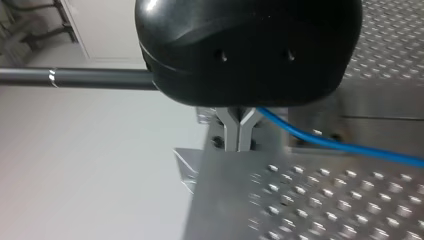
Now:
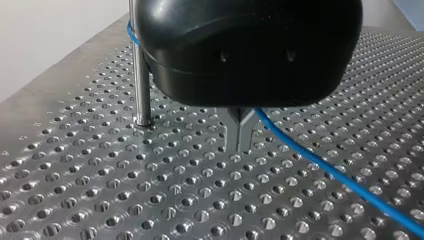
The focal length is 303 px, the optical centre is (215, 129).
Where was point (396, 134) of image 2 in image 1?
out of view
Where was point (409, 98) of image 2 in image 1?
out of view
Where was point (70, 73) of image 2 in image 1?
out of view
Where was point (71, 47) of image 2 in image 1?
out of view
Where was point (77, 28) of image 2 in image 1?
out of view
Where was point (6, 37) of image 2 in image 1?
out of view
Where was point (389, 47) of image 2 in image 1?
out of view
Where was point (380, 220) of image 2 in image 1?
out of view
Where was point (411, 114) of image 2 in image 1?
out of view
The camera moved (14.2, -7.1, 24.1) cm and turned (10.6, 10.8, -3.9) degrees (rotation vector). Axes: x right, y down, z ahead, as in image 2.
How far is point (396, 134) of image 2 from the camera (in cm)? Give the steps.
Same point in image 1: out of view, so can't triangulate
Estimated depth ≈ 28.4 cm
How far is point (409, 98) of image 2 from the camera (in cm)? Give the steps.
Same point in image 1: out of view, so can't triangulate
Estimated depth ≈ 35.6 cm
